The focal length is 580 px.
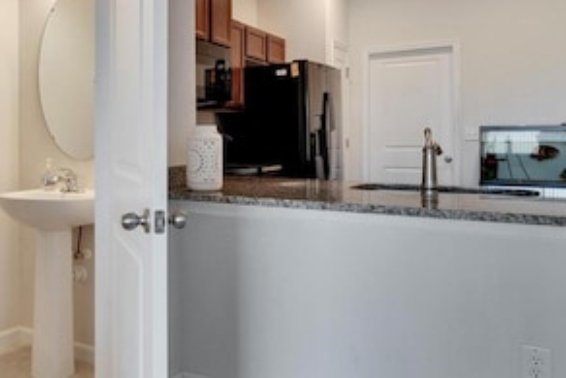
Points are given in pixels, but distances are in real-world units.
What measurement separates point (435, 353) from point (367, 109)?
4089mm

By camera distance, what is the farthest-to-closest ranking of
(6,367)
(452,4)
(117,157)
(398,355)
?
(452,4)
(6,367)
(398,355)
(117,157)

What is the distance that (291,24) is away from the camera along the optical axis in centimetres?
539

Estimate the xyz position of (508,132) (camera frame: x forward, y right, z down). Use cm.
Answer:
(523, 181, -49)

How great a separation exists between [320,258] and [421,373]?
1.65 feet

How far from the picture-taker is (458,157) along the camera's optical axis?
18.8ft

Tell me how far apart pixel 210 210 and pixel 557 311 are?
125 centimetres

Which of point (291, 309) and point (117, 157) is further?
point (291, 309)

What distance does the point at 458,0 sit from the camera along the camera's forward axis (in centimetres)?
559

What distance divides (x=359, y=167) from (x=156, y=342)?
4.82m

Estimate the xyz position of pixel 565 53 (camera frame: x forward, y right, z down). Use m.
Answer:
(5.35, 2.31, -1.17)

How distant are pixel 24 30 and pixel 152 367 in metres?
2.18

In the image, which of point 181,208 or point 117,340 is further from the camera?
point 181,208

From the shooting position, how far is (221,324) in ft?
8.14

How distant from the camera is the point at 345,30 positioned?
588 centimetres

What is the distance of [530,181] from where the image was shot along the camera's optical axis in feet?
17.0

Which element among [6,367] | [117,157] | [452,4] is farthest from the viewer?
[452,4]

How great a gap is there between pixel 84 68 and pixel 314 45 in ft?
9.66

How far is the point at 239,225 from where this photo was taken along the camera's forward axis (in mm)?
2416

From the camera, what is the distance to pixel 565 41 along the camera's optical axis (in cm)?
534

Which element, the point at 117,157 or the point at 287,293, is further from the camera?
the point at 287,293

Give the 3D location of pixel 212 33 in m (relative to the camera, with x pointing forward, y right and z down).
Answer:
(3.65, -0.47, -1.01)

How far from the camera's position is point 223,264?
2.46 metres
